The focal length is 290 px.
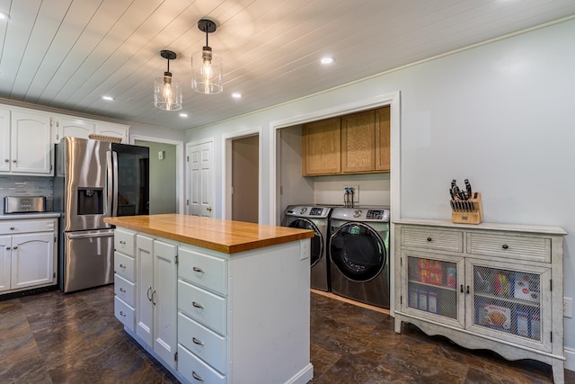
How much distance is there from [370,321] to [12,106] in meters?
4.52

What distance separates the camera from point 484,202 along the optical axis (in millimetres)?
2221

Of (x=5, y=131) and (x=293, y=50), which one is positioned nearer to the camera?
(x=293, y=50)

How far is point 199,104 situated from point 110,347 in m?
2.73

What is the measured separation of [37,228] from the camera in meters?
3.30

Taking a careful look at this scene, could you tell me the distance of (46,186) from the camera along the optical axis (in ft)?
12.5

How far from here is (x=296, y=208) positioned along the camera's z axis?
373cm

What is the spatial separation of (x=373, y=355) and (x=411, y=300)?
562mm

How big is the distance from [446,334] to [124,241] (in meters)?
2.57

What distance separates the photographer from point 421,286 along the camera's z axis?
229cm

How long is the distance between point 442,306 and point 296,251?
134 cm

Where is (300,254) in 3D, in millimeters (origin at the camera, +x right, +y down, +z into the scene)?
(78, 373, 1724)

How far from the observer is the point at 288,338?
165cm

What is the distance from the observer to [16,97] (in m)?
3.40

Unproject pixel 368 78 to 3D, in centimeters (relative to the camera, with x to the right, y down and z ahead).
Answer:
(81, -112, 284)

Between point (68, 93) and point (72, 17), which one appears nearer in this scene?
point (72, 17)

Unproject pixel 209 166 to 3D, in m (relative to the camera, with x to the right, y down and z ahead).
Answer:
(-1.29, -0.42, 4.74)

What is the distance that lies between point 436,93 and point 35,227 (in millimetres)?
4429

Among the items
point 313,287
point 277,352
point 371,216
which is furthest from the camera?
point 313,287

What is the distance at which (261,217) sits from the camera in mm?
3900

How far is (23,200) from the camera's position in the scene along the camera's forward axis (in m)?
3.54

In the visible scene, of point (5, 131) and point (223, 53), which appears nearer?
point (223, 53)

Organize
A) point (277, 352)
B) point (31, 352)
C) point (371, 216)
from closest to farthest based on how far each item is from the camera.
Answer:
1. point (277, 352)
2. point (31, 352)
3. point (371, 216)
